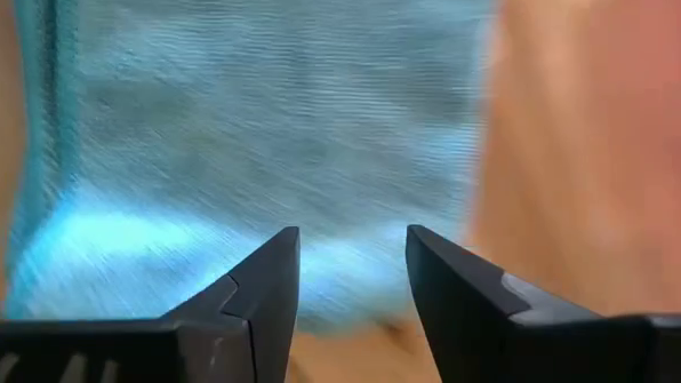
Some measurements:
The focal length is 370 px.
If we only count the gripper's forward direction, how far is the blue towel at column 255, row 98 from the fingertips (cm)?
3.9cm
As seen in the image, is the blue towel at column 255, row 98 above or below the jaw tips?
Above
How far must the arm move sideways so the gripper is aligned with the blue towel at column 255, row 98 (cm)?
Left 3.4cm
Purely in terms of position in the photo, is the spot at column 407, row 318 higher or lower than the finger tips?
Lower
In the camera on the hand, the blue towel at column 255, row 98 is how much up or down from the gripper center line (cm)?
Up 3.6cm
